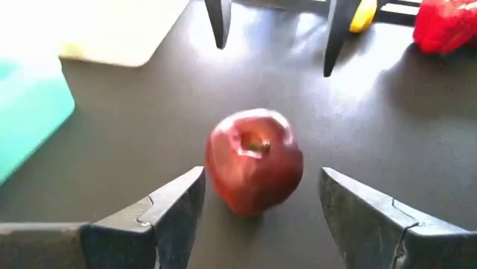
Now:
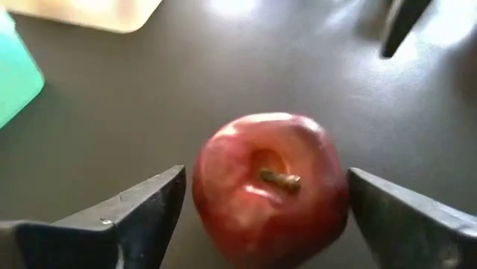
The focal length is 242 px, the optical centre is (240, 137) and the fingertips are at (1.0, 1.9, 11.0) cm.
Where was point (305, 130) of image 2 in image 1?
[273, 120]
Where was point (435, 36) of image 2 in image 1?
[374, 59]
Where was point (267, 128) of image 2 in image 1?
[249, 120]
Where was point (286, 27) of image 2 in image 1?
[259, 57]
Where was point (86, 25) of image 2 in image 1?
[104, 62]
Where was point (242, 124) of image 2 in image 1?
[234, 119]
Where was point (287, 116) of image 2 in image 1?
[262, 113]
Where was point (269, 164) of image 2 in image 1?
[251, 140]
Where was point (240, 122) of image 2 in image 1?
[232, 118]
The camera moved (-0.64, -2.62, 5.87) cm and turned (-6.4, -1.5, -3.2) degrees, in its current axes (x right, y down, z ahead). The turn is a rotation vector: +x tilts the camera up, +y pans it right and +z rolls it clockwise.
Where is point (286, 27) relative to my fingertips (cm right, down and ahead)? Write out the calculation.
Match in image 1: (259, 57)
Lens distortion: small
With the camera's turn undone = (259, 57) rotated by (6.4, 1.5, 3.2) degrees = (272, 27)
Disparity in x = 272 - 286 = -14 px
Pixels from centre = 272 - 240 = 32 px
Depth = (focal length * move right - pixels from centre * move ahead) / disparity = (242 * (-0.64) - 32 * 5.87) / (-14) = (-154.88 - 187.84) / (-14) = -342.72 / (-14) = 24.5 cm
Right of the camera = (x - centre x) * depth / focal length = (286 - 240) * 24.5 / 242 = 4.7 cm
Down from the camera = (y - centre y) * depth / focal length = (27 - 137) * 24.5 / 242 = -11.1 cm
From the fingertips = (right, down, depth) - fingertips = (4.7, -11.1, 24.5) - (1.0, 1.9, 11.0) = (3.7, -13.0, 13.5) cm
Would the fingertips close on that exact spot? no
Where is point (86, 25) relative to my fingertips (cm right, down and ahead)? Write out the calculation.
Match in image 1: (104, 62)
Lens distortion: small
With the camera's turn undone = (104, 62) rotated by (6.4, 1.5, 3.2) degrees = (112, 25)
Disparity in x = 112 - 86 = 26 px
Pixels from centre = 112 - 240 = -128 px
Depth = (focal length * move right - pixels from centre * move ahead) / disparity = (242 * (-0.64) - (-128) * 5.87) / 26 = (-154.88 - (-751.36)) / 26 = 596.48 / 26 = 22.9 cm
Right of the camera: about -14.8 cm
Down from the camera: about -10.7 cm
From the fingertips = (right, down, depth) - fingertips = (-14.8, -10.7, 22.9) - (1.0, 1.9, 11.0) = (-15.8, -12.6, 11.9) cm
Would the fingertips close on that exact spot? no
